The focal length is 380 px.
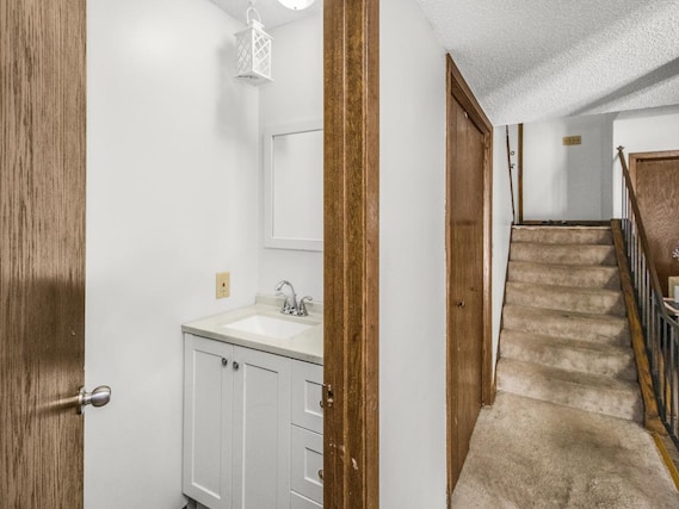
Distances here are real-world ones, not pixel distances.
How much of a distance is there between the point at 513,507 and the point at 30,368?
2.10m

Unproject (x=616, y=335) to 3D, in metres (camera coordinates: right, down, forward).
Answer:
(2.26, 0.66, 3.00)

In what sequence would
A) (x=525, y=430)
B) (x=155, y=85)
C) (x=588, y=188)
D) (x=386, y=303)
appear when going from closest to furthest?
(x=386, y=303), (x=155, y=85), (x=525, y=430), (x=588, y=188)

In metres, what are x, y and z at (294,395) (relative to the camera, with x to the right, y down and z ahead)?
(-0.17, 0.54, 1.47)

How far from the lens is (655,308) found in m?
2.55

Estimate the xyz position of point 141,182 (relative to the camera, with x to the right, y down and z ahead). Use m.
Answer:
(-0.85, -0.31, 1.65)

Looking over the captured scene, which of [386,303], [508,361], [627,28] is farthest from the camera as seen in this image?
[508,361]

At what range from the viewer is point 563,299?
11.3ft

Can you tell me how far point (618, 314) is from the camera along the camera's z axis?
3.20 meters

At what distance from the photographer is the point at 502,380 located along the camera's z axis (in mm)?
3022

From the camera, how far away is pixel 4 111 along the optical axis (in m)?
0.45

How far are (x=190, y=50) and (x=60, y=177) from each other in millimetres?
1573

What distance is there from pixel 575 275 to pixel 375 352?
343cm

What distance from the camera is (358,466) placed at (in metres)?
0.94

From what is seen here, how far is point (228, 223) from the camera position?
2077mm

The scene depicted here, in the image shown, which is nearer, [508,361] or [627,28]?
[627,28]

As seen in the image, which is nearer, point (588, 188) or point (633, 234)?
point (633, 234)

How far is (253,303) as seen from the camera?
225cm

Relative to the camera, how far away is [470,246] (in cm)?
221

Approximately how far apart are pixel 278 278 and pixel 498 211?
6.28 ft

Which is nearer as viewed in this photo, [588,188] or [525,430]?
[525,430]

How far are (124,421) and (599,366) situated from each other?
10.4 ft

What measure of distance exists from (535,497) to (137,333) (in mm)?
2055
